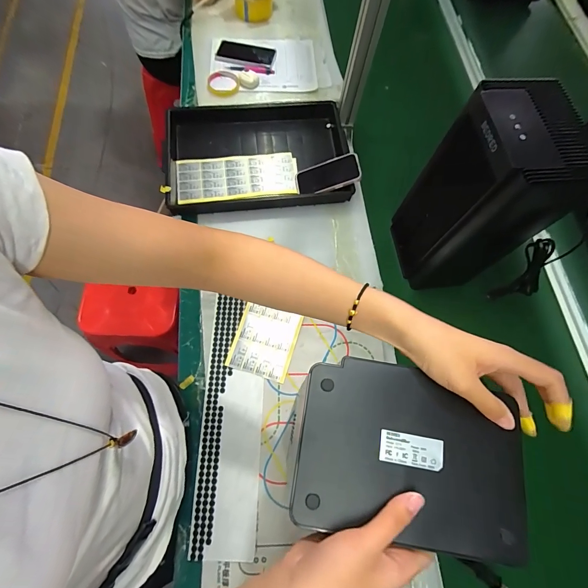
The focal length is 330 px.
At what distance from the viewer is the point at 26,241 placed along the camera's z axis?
8.69 inches

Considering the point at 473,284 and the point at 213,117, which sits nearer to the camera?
the point at 473,284

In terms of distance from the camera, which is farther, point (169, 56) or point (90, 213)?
point (169, 56)

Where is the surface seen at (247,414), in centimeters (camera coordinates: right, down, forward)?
(-8.6, 22.5, 62.3)

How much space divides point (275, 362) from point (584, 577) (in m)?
0.742

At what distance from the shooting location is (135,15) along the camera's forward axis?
3.698 ft

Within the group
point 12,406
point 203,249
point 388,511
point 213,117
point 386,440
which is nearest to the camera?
point 12,406

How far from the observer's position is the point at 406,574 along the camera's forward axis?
0.254m

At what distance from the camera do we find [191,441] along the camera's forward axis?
1.982 ft

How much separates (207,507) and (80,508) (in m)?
0.377

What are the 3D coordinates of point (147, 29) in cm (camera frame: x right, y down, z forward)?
(-50.3, -91.3, 114.8)

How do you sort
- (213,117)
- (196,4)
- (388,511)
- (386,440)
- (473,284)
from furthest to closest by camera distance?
1. (196,4)
2. (213,117)
3. (473,284)
4. (386,440)
5. (388,511)

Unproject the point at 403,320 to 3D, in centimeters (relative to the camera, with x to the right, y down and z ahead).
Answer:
(10.0, 2.4, 30.4)

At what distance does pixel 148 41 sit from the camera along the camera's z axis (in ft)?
3.886

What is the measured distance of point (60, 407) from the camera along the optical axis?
23.3cm

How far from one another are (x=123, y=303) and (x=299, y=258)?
0.804m

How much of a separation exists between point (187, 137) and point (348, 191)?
1.451 feet

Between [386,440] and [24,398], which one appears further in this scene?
[386,440]

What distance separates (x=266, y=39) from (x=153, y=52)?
0.497 metres

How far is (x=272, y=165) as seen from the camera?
0.815 metres

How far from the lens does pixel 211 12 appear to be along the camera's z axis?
104.9cm

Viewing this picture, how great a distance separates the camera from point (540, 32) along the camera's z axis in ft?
3.770

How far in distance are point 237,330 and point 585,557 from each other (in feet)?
2.730
